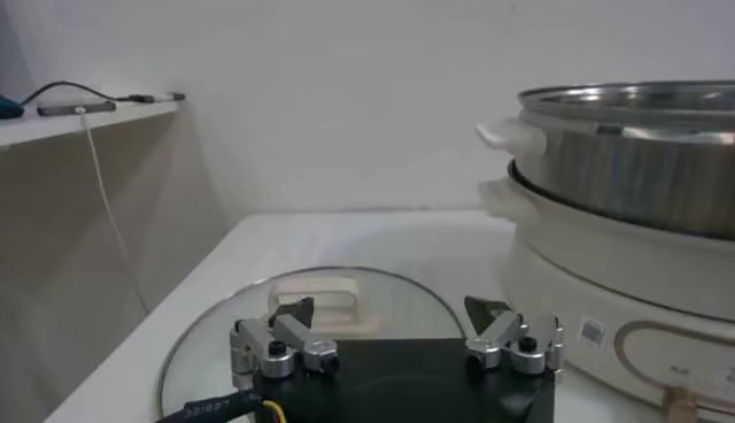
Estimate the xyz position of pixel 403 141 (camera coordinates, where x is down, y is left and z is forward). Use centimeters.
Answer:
(-12.5, -5.6, 64.7)

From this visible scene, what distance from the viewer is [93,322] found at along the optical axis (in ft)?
2.76

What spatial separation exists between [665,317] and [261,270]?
43.3cm

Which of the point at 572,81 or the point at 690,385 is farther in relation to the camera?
the point at 572,81

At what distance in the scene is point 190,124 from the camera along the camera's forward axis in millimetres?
668

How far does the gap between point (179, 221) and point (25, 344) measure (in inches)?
21.24

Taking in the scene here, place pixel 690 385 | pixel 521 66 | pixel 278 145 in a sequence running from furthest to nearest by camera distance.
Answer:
1. pixel 278 145
2. pixel 521 66
3. pixel 690 385

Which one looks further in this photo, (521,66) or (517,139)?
(521,66)

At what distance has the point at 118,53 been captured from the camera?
0.63m

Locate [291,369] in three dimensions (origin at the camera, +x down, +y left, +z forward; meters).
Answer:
(0.063, 0.033, 0.154)

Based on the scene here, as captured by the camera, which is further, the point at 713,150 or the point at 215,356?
the point at 215,356

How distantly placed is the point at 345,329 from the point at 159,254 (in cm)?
59.5

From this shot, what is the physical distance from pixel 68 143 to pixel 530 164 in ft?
2.58

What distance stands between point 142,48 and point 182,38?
0.07m

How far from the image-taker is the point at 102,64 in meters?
0.64

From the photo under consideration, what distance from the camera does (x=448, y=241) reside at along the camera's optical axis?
22.10 inches

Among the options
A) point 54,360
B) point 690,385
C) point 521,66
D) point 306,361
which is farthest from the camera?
point 54,360

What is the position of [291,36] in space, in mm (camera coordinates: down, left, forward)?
(-285, 128, 600)

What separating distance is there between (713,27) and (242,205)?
2.631 feet

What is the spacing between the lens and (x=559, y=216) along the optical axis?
0.29 meters

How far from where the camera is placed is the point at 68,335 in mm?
860

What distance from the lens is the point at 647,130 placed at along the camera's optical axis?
0.738ft

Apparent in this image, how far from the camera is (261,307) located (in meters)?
0.43
